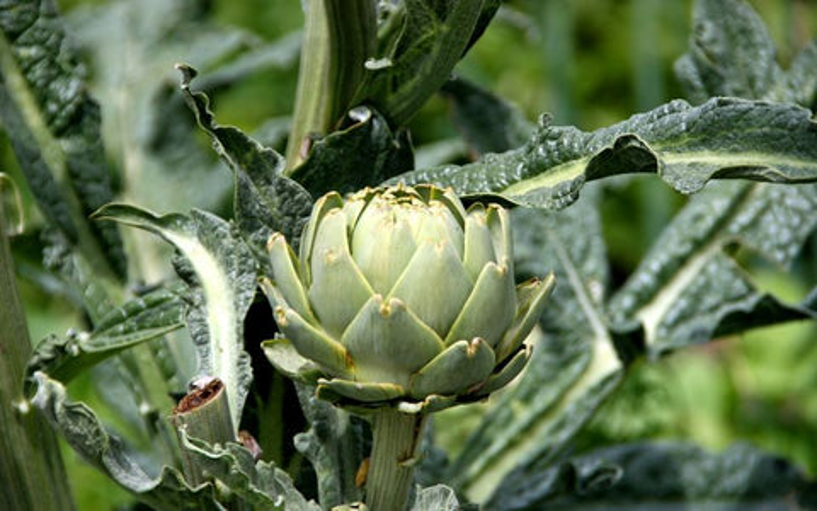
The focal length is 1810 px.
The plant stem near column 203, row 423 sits 0.635 m from the camera.
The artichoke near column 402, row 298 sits 0.598 m from the camera.
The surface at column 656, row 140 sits 0.648 m from the camera.
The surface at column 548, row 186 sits 0.658 m from the camera.
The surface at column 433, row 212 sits 0.608 m from the camera.
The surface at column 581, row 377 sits 0.884 m from the camera.
